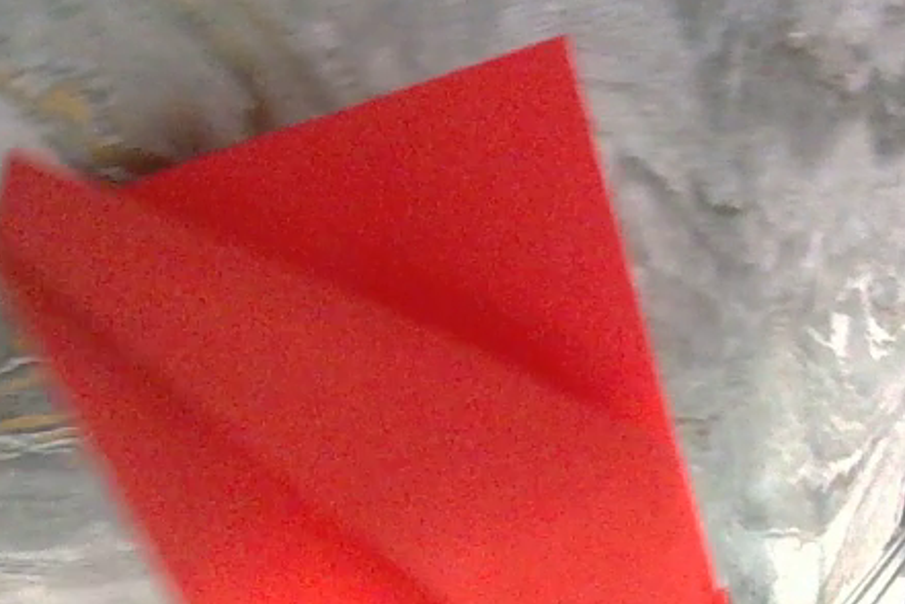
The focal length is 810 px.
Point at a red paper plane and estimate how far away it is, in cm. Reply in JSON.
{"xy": [343, 346], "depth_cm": 12.0}
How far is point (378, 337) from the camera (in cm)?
12.1
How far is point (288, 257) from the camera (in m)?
0.12
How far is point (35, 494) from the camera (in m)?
0.12
